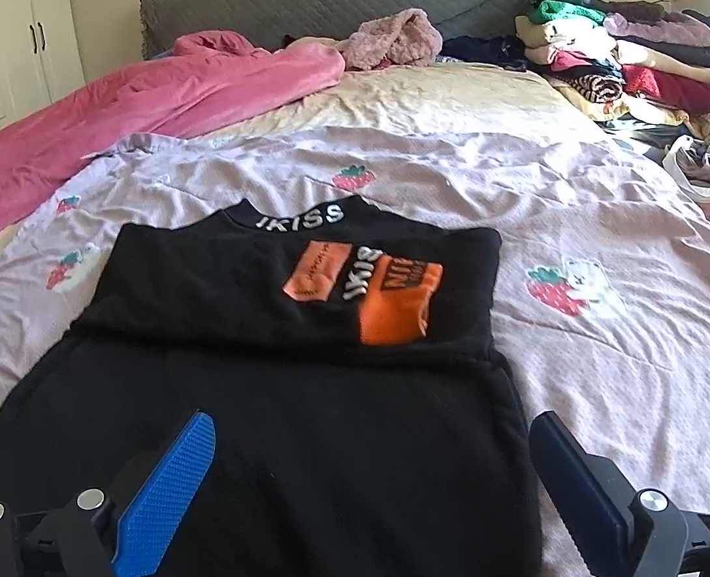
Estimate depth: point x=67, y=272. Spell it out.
Sixteen inches
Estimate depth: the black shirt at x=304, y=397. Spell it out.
Ten inches
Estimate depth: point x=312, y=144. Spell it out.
Twenty-five inches
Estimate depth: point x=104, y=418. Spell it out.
Ten inches
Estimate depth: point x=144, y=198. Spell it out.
Twenty-one inches
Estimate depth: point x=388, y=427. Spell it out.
Nine inches
